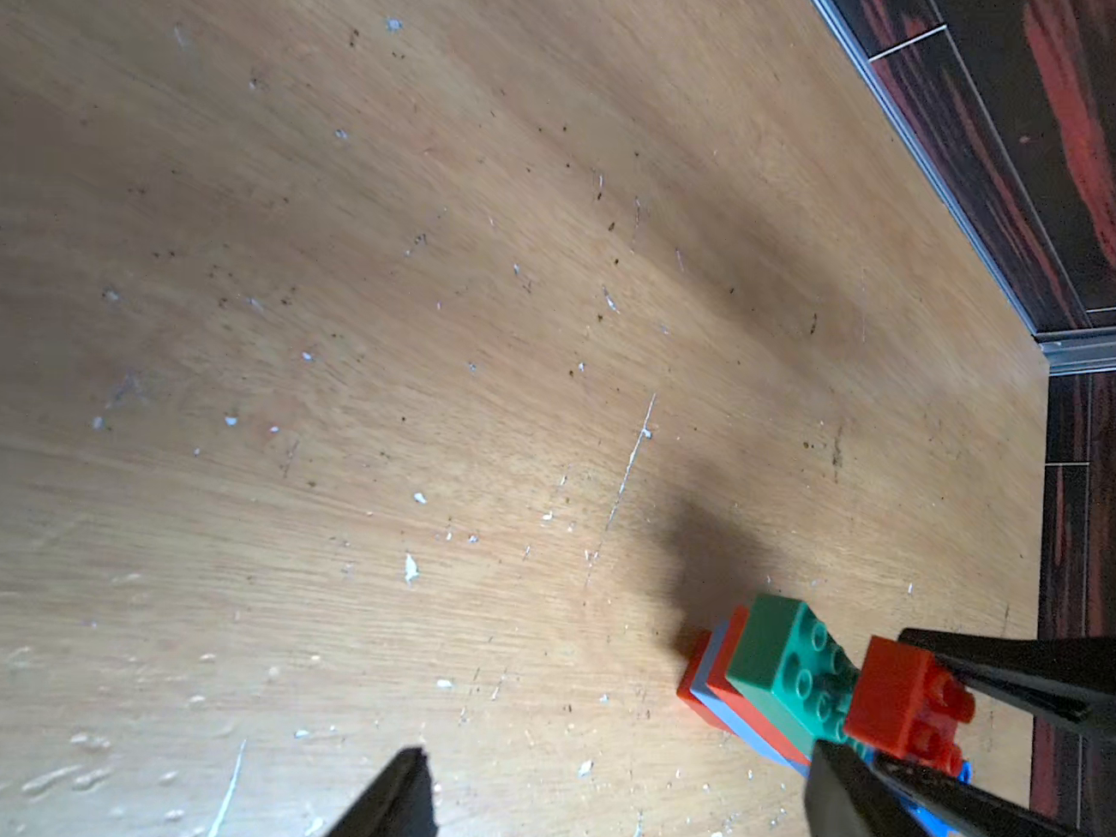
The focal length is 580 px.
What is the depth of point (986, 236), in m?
0.576
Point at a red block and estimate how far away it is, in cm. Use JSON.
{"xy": [909, 706], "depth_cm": 17.8}
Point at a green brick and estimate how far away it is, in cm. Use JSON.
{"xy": [795, 673], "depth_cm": 19.3}
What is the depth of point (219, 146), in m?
0.155
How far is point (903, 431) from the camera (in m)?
0.447
